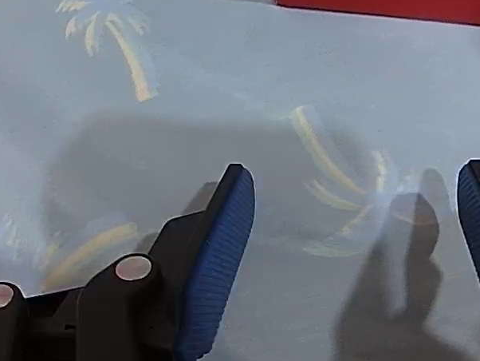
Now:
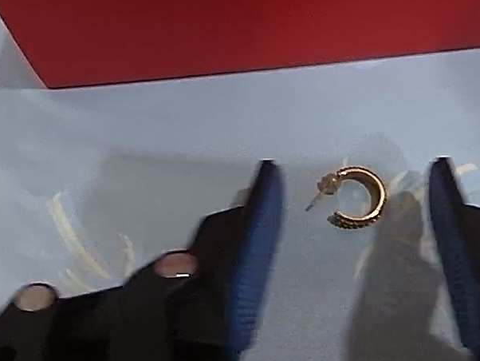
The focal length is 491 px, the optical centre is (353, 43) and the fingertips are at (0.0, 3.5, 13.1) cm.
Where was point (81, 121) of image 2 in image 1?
[315, 41]
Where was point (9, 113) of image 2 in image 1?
[230, 21]
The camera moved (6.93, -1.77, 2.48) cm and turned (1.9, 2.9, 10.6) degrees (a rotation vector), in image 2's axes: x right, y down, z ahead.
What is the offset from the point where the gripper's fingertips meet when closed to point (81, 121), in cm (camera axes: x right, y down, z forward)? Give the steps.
In image 1: (315, 41)
Lens distortion: too large to triangulate
Depth ≈ 14.1 cm
Right of the camera ≈ -8.8 cm
Down from the camera ≈ 2.5 cm
Offset = (right, down, depth) - fingertips = (-8.8, 2.5, 14.1) - (0.0, 3.5, 13.1) = (-8.8, -1.0, 1.0) cm
Between the fingers? no
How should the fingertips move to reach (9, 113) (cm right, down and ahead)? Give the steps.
In image 1: (230, 21)
Lens distortion: too large to triangulate
Depth ≈ 13.9 cm
Right of the camera ≈ -11.9 cm
Down from the camera ≈ 2.4 cm
Offset = (right, down, depth) - fingertips = (-11.9, 2.4, 13.9) - (0.0, 3.5, 13.1) = (-11.9, -1.1, 0.8) cm
Between the fingers? no
